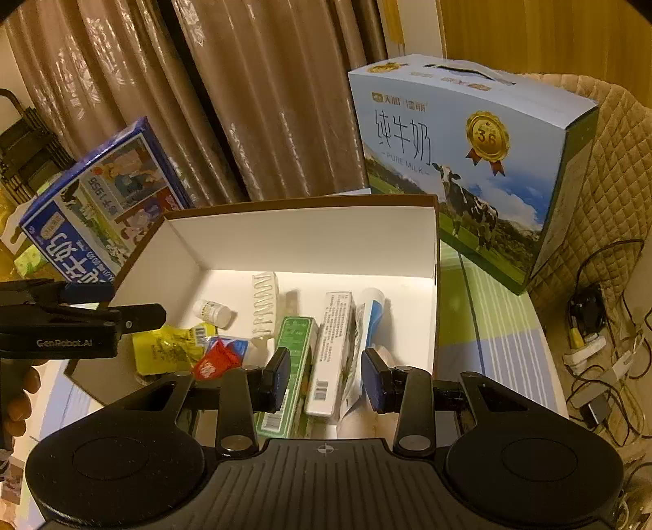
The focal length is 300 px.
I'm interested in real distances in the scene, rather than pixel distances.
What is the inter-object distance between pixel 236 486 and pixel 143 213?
498 mm

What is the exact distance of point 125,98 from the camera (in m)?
1.026

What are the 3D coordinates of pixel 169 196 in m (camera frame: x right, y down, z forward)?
(-0.252, -0.140, 0.432)

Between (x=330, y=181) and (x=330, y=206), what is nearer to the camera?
(x=330, y=206)

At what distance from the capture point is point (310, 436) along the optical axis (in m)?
0.243

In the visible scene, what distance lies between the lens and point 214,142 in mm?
1267

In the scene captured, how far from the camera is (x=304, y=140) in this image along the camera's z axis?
1.279 meters

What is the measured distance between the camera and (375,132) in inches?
13.92

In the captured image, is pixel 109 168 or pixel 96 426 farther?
pixel 109 168

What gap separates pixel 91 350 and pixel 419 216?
27.9 centimetres

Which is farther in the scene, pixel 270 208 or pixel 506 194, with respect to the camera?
pixel 270 208

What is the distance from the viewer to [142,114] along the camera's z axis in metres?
1.114

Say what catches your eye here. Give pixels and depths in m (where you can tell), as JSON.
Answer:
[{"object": "white carton", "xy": [332, 350], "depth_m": 0.270}, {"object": "power strip", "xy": [587, 346]}, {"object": "white pill bottle", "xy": [213, 313], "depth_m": 0.351}, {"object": "light blue pure-milk case", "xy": [460, 162], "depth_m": 0.266}, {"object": "yellow packet", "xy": [166, 346], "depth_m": 0.314}, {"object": "white hair clip", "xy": [264, 303], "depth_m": 0.319}]

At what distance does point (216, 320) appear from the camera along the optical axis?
1.151 feet

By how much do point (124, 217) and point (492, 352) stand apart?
1.791 ft

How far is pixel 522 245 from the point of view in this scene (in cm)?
25.3

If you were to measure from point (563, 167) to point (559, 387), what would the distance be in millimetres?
205

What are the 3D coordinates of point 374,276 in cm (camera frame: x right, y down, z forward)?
(5.7, -0.8, 36.0)
